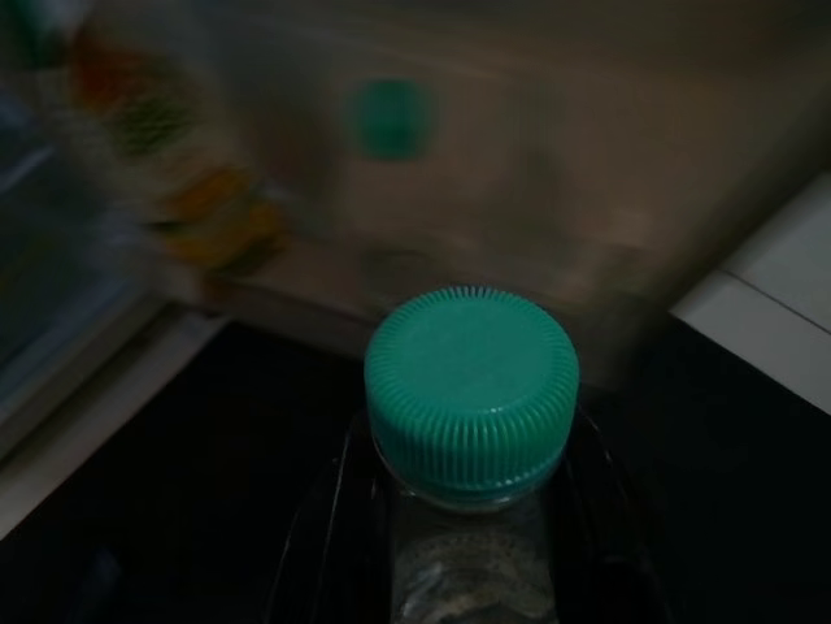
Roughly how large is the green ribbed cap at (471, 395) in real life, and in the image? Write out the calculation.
Physical size ≈ 3.0 cm
Endpoints: (471, 287), (471, 502)
Size in pixels = 502 - 287 = 215 px
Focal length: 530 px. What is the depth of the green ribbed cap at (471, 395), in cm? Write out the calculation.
Depth = focal length * physical size / size in pixels = 530 * 3.0 / 215 = 7.4 cm
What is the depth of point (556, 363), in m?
0.07
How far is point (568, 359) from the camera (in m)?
0.07
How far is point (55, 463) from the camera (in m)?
0.52
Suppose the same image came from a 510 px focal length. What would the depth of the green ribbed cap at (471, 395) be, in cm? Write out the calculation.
Depth = focal length * physical size / size in pixels = 510 * 3.0 / 215 = 7.1 cm
